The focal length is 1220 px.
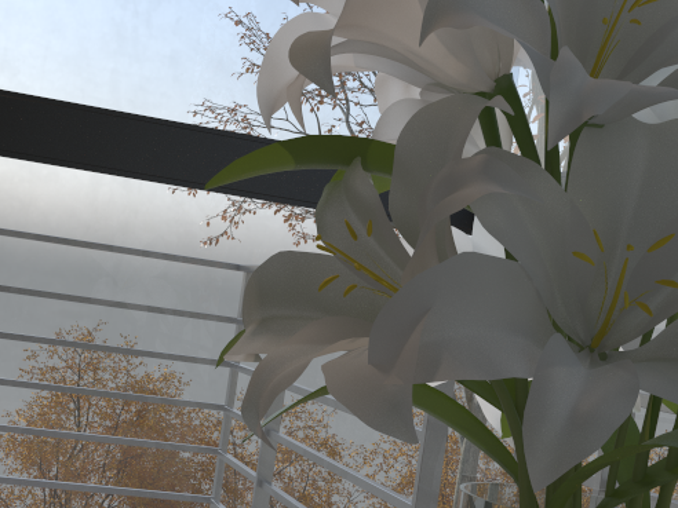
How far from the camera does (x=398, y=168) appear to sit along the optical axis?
2.20ft

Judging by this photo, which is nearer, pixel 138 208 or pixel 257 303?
pixel 257 303

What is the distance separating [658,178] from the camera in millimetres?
627

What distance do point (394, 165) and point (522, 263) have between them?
0.11m

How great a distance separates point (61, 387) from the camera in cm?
763

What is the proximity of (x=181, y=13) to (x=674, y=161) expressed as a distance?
3.91 m

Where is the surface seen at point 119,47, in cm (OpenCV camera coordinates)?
(-75, -70, 417)

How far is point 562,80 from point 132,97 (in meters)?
3.85

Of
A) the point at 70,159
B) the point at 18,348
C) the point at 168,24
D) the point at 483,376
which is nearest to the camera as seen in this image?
the point at 483,376

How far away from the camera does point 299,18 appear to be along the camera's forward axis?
0.76 m

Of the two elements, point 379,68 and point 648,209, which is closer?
point 648,209

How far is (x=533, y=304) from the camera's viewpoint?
61cm

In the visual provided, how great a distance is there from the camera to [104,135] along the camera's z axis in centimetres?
177

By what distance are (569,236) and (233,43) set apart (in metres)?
3.92

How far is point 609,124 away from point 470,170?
99 millimetres

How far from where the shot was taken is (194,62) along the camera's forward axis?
173 inches

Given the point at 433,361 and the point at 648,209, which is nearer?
the point at 433,361

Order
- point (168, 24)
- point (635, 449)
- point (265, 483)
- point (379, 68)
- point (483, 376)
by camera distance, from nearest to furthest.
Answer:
1. point (483, 376)
2. point (635, 449)
3. point (379, 68)
4. point (168, 24)
5. point (265, 483)

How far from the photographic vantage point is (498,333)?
585mm

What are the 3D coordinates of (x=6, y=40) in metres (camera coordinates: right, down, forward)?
(-1.11, -0.71, 4.09)

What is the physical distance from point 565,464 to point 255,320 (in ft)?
0.74

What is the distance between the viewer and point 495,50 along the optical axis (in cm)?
69

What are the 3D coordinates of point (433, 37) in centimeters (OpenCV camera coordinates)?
(5, -12, 67)
